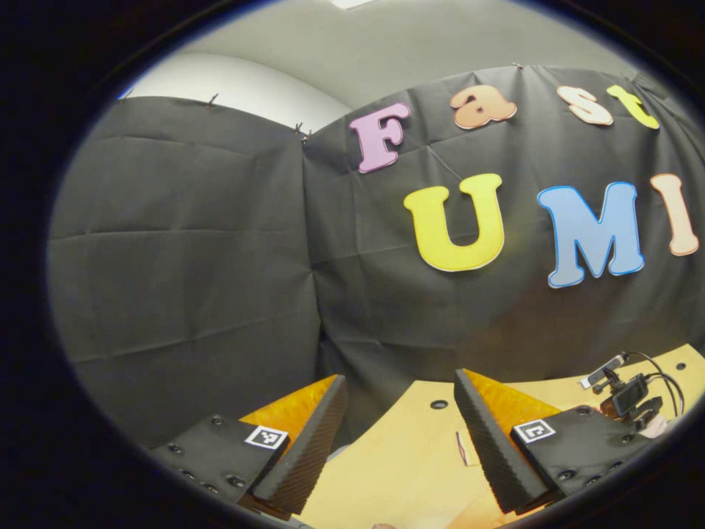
Query: What depth does the camera see the surface at (x=475, y=120) at? Reply in plain English.
Result: In camera coordinates, the surface at (x=475, y=120) has a depth of 66.6 cm.
Query: What depth does the camera see the surface at (x=242, y=339) at? Reply in plain English.
Result: The distance between the camera and the surface at (x=242, y=339) comes out to 80.5 cm.
Query: Would you say the surface at (x=383, y=437) lies more than 85 cm from where the camera is? Write 1 for yes and 0 for no.
Result: 0
